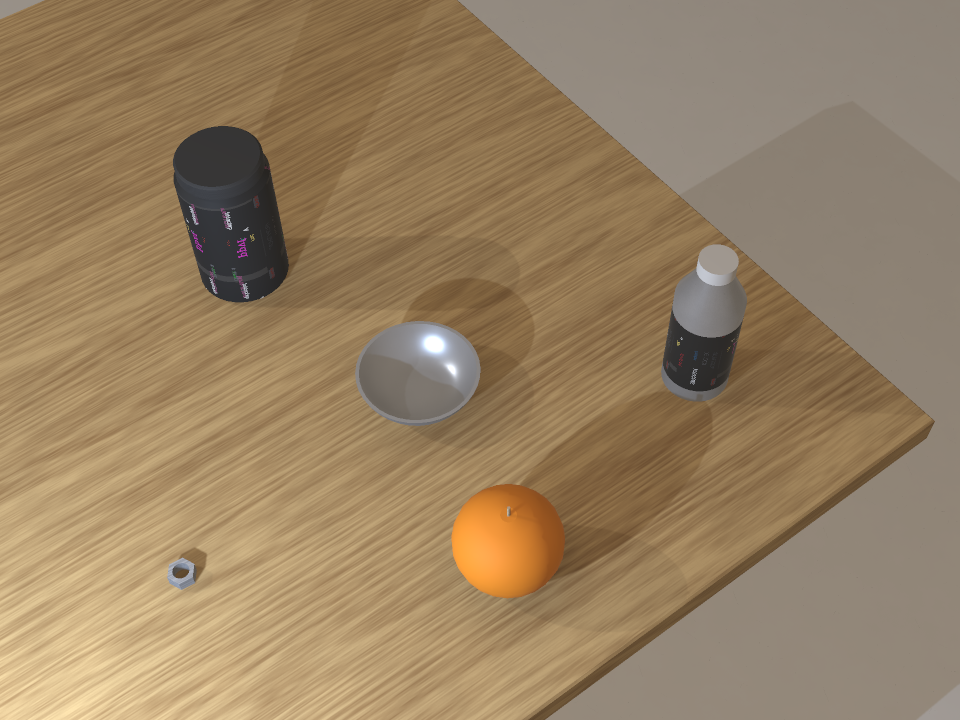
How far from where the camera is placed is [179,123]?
1.290 metres

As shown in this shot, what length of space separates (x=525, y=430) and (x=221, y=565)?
0.868ft

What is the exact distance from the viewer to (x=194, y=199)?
1.054 m

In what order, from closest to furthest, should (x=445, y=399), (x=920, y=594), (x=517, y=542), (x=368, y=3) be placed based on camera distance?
(x=517, y=542) < (x=445, y=399) < (x=368, y=3) < (x=920, y=594)

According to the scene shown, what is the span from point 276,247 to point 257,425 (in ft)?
0.516

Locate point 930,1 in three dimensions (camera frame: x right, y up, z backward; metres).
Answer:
(0.810, 0.644, -2.363)

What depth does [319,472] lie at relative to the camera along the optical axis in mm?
1054

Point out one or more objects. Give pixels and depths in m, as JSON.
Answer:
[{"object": "jar", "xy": [231, 213], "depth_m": 1.059}, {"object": "bottle", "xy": [704, 326], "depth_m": 1.009}]

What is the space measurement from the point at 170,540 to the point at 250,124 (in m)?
0.458

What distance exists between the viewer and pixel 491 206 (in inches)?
48.07

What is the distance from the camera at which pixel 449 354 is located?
1.106 m

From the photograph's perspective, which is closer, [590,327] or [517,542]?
[517,542]

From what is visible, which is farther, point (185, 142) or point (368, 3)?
point (368, 3)

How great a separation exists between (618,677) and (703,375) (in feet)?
2.225

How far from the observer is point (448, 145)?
1.268 m

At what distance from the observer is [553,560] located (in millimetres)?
949

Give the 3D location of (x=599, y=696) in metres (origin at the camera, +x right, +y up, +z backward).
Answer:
(0.146, -0.412, -1.608)

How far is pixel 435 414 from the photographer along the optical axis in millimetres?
1078
